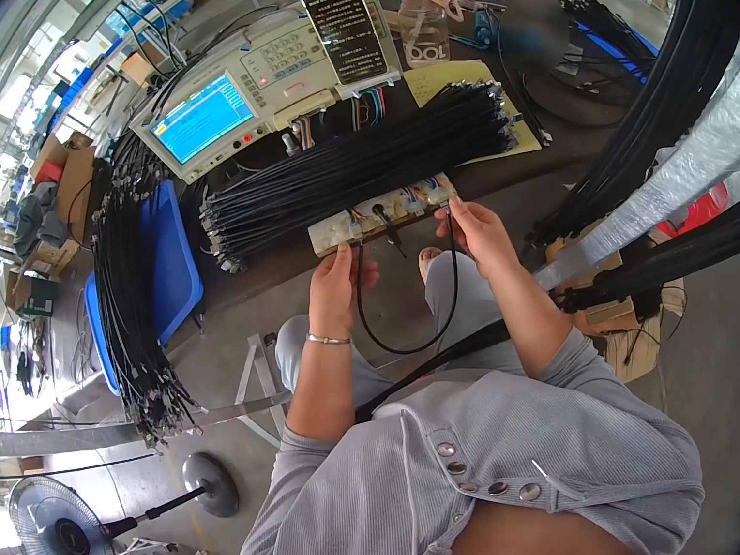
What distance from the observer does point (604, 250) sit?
1.023 ft

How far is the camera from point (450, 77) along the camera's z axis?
47.5cm

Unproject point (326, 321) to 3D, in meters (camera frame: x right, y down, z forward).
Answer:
(-0.056, 0.055, 0.375)

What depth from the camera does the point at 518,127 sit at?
41.2cm

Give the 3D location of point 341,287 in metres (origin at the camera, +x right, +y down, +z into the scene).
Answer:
(-0.038, 0.012, 0.393)

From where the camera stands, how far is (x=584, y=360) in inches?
12.17

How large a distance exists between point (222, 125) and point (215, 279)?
0.887ft

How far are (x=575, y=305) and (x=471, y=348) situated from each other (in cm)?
23.2

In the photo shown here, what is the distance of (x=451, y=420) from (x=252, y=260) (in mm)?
385

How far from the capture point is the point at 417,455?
0.727 ft

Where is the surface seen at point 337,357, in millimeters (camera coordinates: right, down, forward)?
(-43, 106, 385)

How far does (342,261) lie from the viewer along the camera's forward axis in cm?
40.7

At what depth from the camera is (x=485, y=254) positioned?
372mm

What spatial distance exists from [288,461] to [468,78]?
71.5 centimetres

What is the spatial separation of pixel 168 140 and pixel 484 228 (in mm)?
506

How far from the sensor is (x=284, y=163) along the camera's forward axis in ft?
1.33

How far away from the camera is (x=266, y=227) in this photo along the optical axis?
44.1 cm

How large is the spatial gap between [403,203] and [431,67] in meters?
0.32
